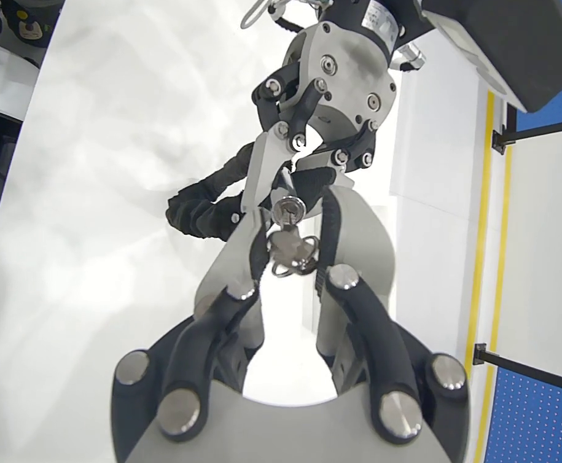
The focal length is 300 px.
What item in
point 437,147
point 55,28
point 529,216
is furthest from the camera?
point 529,216

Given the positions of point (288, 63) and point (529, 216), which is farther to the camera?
point (529, 216)

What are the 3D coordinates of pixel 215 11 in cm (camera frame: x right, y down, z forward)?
(-10.5, -34.0, 43.1)

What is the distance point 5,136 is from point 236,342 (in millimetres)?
782

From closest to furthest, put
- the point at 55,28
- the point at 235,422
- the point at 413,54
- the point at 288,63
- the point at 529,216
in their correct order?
the point at 235,422, the point at 288,63, the point at 413,54, the point at 55,28, the point at 529,216

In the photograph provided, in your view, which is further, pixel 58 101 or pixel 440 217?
pixel 440 217

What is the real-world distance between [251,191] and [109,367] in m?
0.354

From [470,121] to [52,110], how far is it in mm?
2232

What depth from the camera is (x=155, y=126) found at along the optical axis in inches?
15.82

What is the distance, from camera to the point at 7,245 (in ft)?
1.092

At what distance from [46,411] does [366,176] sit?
1.941 ft

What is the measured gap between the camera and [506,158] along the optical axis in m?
2.070

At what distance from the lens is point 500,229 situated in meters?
2.040

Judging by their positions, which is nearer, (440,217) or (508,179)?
(440,217)

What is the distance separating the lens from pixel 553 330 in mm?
1677

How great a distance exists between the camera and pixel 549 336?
1.686 m

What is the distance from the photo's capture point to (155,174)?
0.403m

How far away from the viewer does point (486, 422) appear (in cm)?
185.9

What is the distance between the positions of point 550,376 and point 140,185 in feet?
7.669

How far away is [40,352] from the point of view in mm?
349

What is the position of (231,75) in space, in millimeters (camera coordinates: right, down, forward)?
(-81, -241, 446)

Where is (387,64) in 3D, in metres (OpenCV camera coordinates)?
(0.070, -0.112, 0.183)

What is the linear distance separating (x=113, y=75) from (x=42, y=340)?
0.337 m
